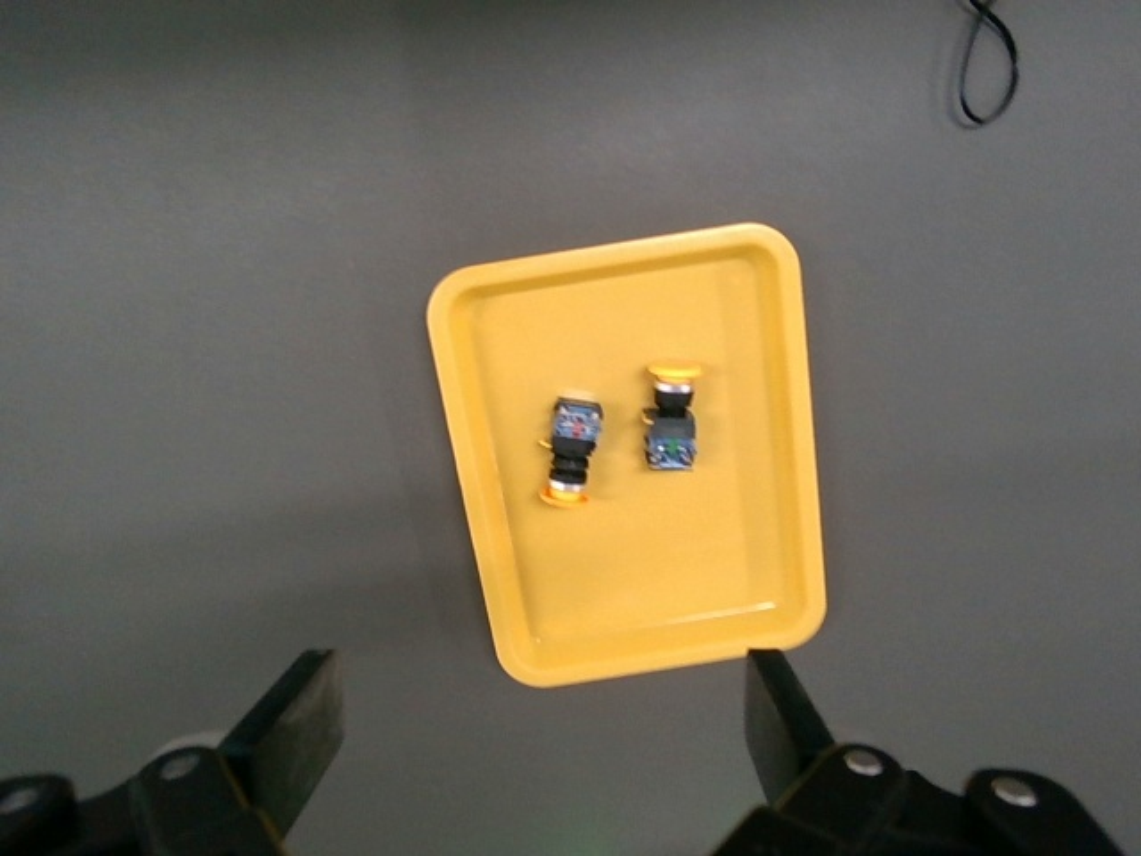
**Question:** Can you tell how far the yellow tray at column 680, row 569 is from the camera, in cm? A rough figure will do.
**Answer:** 57

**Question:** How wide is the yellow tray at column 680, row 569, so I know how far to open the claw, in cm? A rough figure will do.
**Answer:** 27

